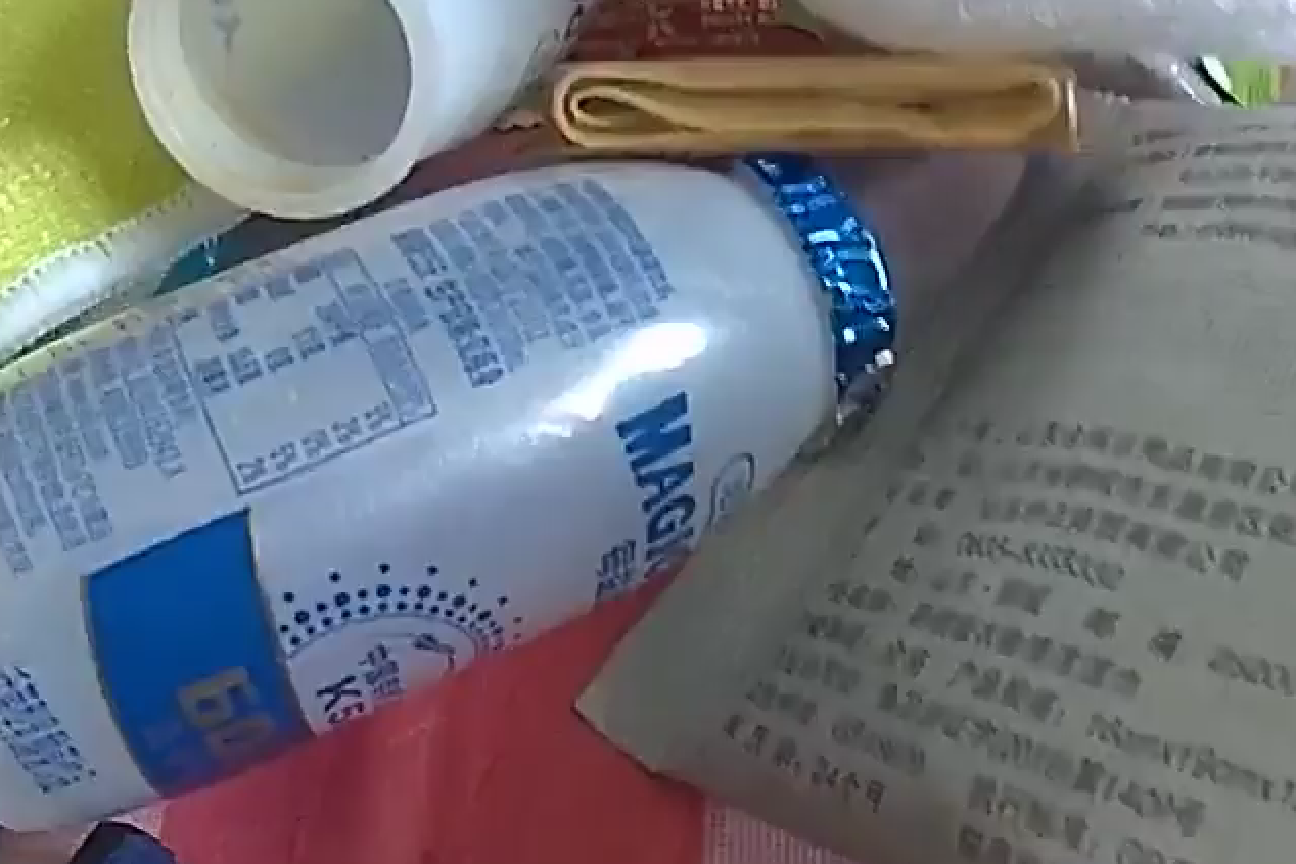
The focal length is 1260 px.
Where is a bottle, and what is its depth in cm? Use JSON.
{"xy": [252, 507], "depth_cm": 8.9}
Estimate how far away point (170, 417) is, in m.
0.090
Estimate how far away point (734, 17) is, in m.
0.165
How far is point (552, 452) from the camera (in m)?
0.098
